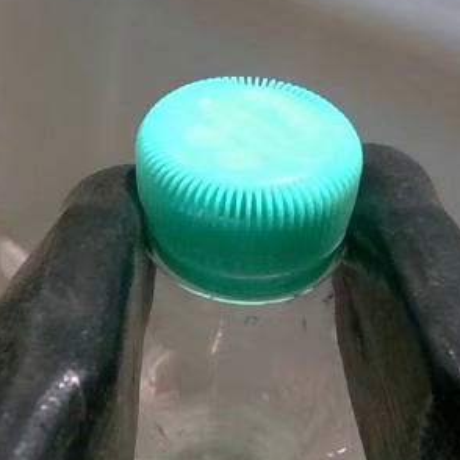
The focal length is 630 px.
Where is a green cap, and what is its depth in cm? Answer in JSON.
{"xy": [247, 163], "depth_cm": 7.7}
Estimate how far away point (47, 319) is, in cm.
6.1
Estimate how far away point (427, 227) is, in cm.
7.1
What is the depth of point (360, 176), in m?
0.081
